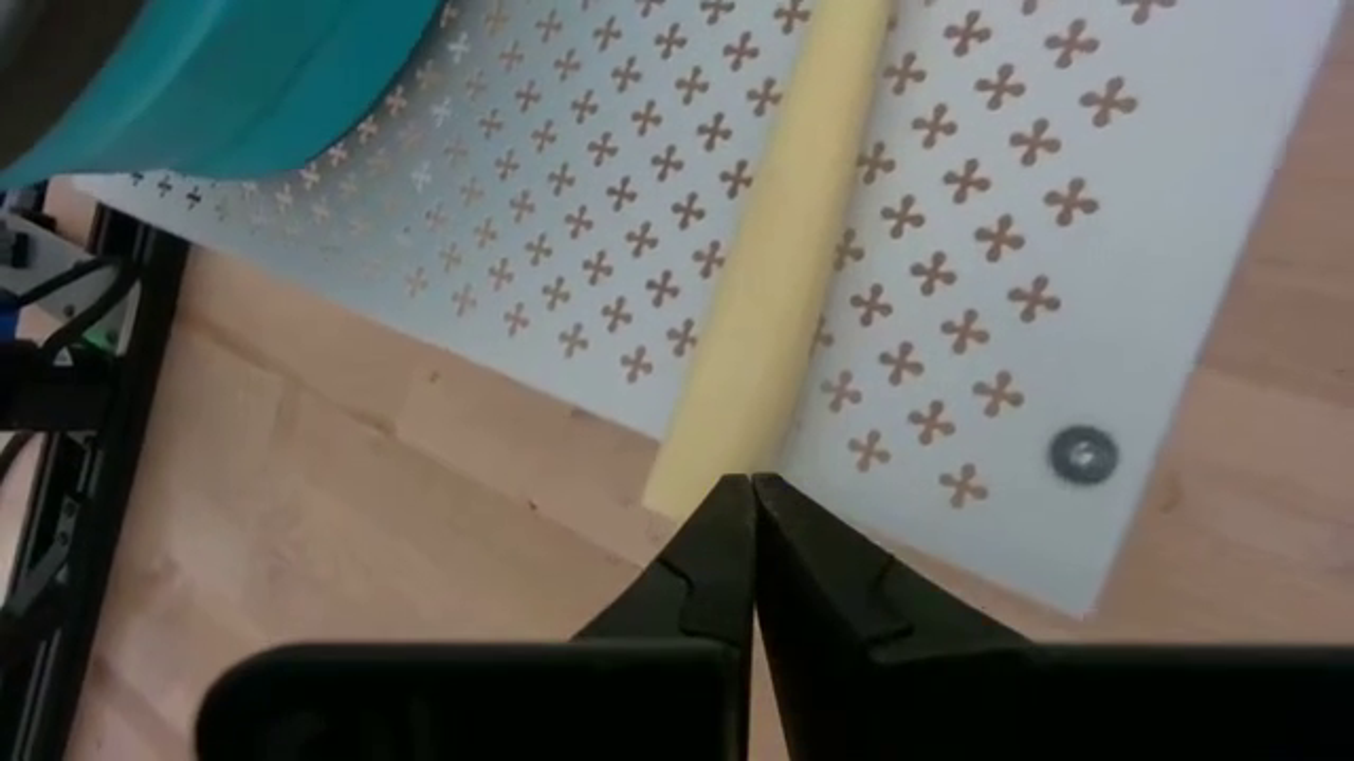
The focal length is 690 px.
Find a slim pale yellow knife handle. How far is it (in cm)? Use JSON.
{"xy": [773, 275], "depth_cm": 11.6}
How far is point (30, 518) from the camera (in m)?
0.463
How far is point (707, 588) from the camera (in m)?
0.068
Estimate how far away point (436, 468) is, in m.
0.339
